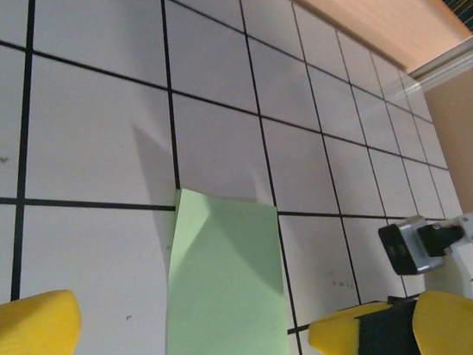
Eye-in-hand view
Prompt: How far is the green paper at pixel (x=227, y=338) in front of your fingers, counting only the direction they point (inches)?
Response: 3.8 in

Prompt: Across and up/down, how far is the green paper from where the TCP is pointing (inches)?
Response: left by 0.4 in, down by 5.2 in

